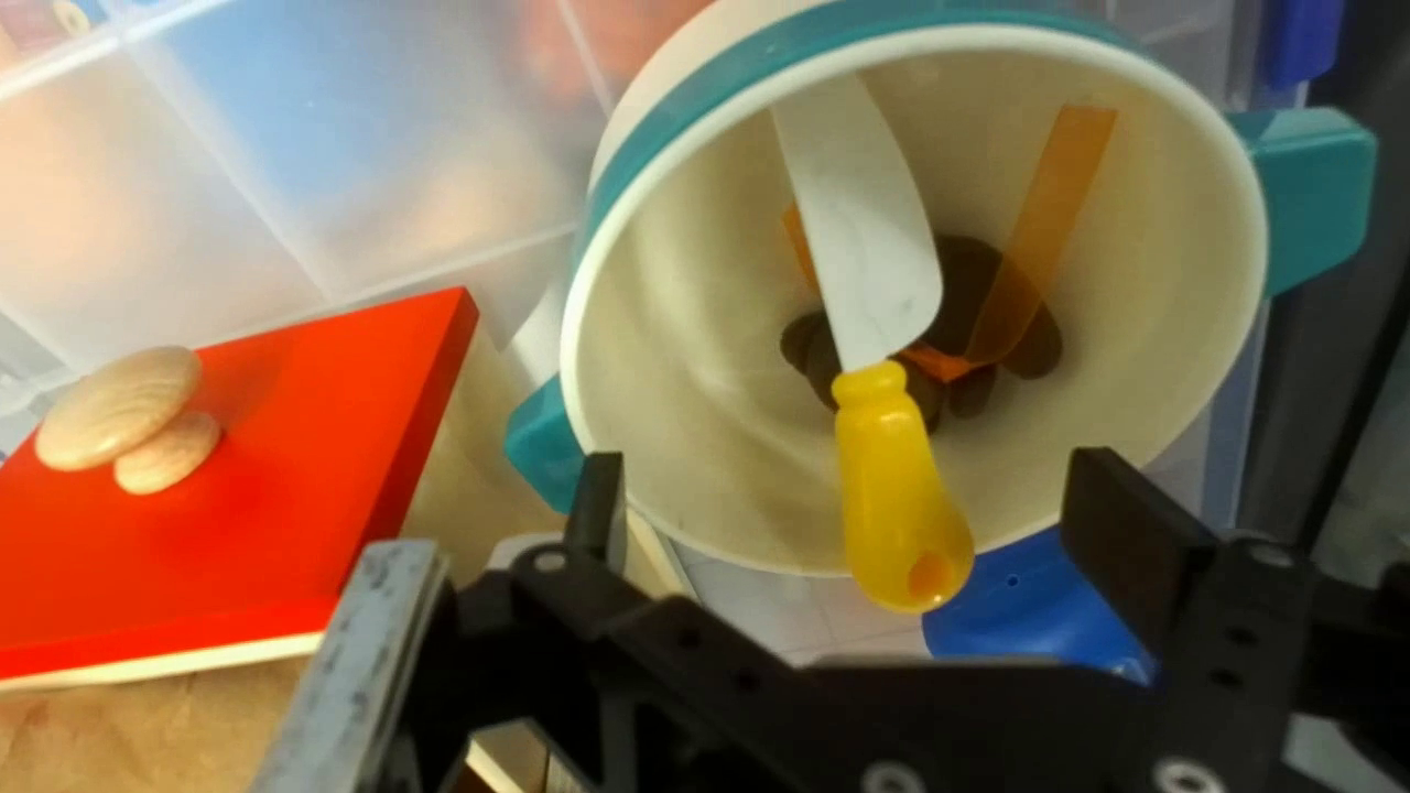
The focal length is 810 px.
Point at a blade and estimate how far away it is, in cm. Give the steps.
Position in the image: (854, 185)
Opposite edges: (806, 235), (921, 203)
Size in pixels = √((921 − 806)² + (235 − 203)²) = 119 px
Physical size ≈ 2.3 cm
Depth = focal length × physical size / size in pixels = 810 × 2.3 / 119 = 15.7 cm
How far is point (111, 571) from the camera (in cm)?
15.1
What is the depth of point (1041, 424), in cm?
18.9
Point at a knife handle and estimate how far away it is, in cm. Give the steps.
Position in the image: (903, 519)
Opposite edges: (840, 375), (933, 607)
Size in pixels = √((933 − 840)² + (607 − 375)²) = 250 px
Physical size ≈ 5.4 cm
Depth = focal length × physical size / size in pixels = 810 × 5.4 / 250 = 17.5 cm
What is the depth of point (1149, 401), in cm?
16.7
